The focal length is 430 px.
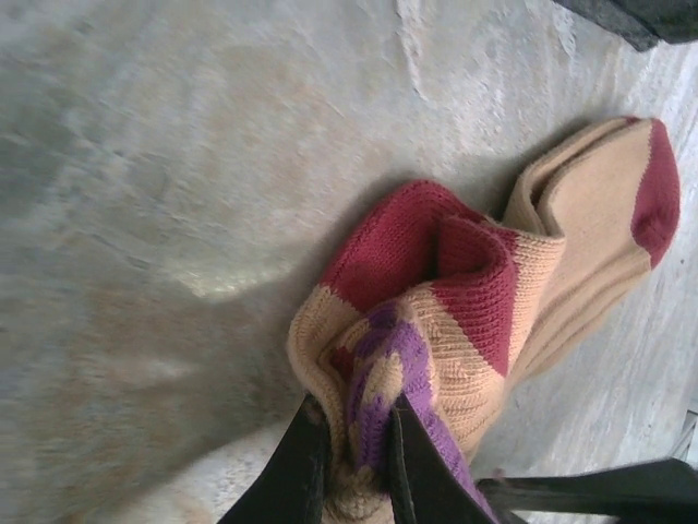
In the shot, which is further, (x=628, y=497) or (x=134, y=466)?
(x=628, y=497)

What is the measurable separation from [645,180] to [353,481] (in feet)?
0.584

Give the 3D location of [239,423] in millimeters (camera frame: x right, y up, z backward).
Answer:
(-24, -35, -93)

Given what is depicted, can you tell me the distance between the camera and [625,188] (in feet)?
0.563

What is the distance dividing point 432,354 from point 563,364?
0.462 ft

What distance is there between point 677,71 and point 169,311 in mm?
271

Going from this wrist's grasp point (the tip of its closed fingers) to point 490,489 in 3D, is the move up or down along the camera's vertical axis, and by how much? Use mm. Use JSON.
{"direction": "down", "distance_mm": 41}

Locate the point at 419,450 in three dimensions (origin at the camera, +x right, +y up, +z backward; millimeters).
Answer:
(11, -29, -66)

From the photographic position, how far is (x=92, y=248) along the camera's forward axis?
2.68 inches

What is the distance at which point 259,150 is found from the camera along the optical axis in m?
0.082

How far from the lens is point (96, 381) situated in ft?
0.239

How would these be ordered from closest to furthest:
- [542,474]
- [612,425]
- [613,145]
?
[613,145]
[542,474]
[612,425]

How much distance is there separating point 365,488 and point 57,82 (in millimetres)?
82

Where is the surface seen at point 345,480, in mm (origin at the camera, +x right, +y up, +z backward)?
(0, -40, -78)

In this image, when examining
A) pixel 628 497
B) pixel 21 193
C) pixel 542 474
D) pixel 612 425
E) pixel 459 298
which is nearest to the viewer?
pixel 21 193

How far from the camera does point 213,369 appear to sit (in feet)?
0.284

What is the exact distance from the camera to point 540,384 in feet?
0.637

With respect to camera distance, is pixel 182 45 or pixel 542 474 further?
pixel 542 474

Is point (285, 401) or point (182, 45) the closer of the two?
point (182, 45)

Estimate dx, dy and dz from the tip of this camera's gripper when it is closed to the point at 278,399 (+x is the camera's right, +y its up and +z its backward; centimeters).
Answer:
(-1.7, 0.2, -0.4)

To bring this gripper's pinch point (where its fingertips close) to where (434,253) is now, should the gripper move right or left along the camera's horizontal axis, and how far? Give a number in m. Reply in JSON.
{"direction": "right", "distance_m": 0.021}

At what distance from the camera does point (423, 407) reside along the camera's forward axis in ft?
0.312

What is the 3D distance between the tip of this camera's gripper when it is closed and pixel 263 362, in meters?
0.023

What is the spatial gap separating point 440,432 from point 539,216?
71 millimetres

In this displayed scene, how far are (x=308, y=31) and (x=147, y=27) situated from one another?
1.20 inches

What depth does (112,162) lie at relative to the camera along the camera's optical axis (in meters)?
0.067

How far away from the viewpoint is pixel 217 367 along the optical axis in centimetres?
8.7
